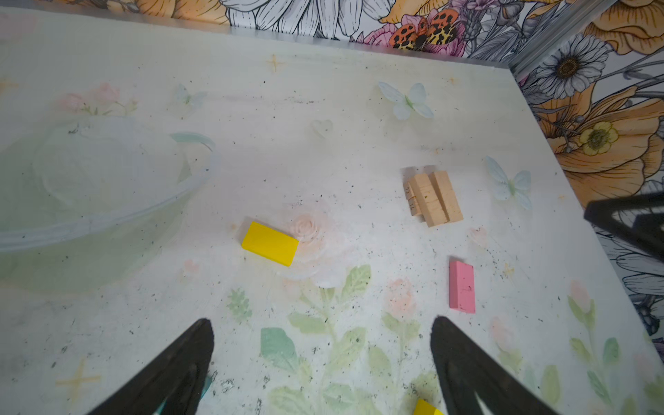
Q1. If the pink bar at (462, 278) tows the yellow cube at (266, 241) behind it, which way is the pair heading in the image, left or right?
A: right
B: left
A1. A

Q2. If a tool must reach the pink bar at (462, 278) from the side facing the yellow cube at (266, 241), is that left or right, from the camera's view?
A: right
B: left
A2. B

